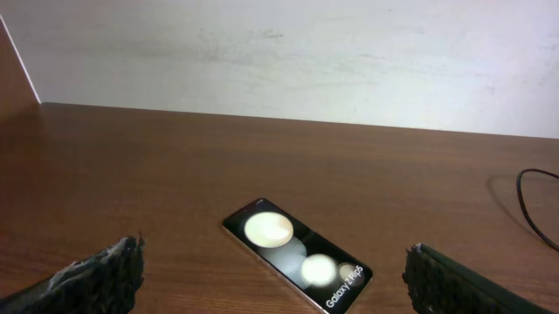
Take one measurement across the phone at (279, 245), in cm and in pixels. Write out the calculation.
Real span ~ 16.7 cm
Edge pixels: (232, 214), (356, 297)
Span in pixels = sqrt((356 - 232)**2 + (297 - 214)**2) = 149 px
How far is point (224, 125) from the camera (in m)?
0.58
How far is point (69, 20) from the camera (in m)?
0.55
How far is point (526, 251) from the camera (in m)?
0.33
